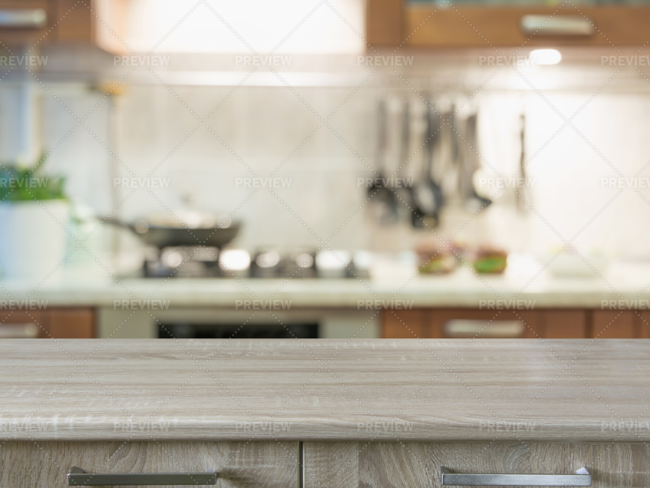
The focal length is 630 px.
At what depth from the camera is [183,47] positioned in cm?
233

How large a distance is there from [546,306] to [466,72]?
0.92 m

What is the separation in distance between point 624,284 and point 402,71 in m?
1.05

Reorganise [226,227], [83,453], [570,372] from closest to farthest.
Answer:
[83,453], [570,372], [226,227]

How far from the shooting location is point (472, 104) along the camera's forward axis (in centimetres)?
234

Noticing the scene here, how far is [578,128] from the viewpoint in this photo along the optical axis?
7.83 feet

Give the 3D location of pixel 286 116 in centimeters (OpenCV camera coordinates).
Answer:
(-15, -48, 240)

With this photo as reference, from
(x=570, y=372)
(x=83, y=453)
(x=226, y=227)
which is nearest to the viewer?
(x=83, y=453)

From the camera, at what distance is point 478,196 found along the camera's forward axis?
7.79 feet

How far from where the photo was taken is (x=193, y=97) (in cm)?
238

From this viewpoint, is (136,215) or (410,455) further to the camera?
(136,215)

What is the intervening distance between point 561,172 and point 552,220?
189 mm

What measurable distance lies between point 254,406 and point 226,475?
8 centimetres

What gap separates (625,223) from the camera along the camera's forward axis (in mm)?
2425

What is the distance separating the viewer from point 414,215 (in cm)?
240

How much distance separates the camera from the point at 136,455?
67 centimetres

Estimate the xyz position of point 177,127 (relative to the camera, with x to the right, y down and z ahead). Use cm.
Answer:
(-56, -44, 239)

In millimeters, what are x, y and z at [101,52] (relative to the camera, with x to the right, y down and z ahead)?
(-749, -640, 2110)

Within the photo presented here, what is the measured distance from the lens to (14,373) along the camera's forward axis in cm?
83

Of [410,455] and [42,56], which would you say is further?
[42,56]

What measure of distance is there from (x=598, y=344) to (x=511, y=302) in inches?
33.8

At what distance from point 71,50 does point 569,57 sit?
66.4 inches
